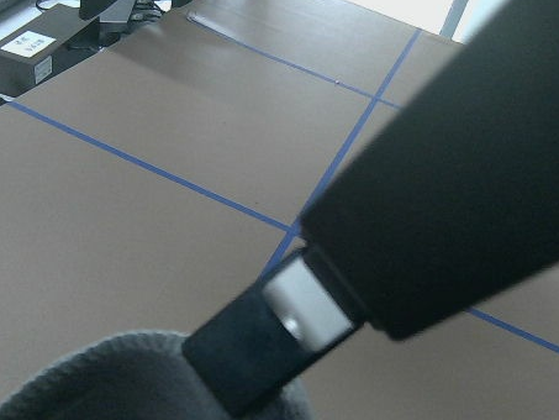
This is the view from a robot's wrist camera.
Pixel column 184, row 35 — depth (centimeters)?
99.7 centimeters or so.
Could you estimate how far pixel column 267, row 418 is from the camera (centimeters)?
Estimated at 14.4 centimeters.
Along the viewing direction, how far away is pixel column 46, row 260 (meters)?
The camera is 0.554 meters from pixel column 46, row 260.
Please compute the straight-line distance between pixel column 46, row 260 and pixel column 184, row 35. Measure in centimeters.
Straight line: 56.5 centimeters.
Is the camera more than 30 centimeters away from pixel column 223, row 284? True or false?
true
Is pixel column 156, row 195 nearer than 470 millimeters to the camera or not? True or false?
false
